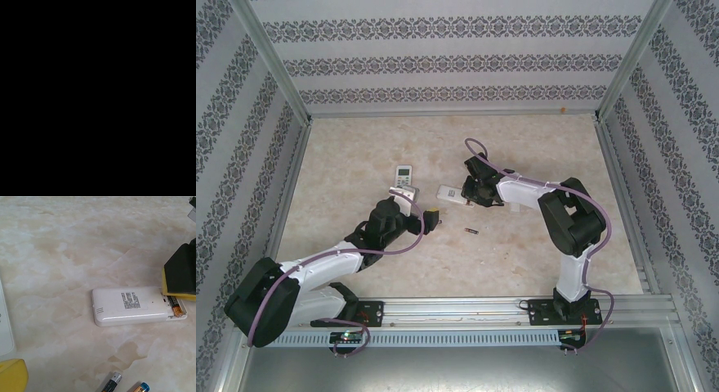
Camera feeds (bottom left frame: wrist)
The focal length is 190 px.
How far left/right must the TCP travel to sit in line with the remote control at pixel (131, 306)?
Right by 1.5 centimetres.
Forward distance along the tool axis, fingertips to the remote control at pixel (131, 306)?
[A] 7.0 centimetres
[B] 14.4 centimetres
[B]
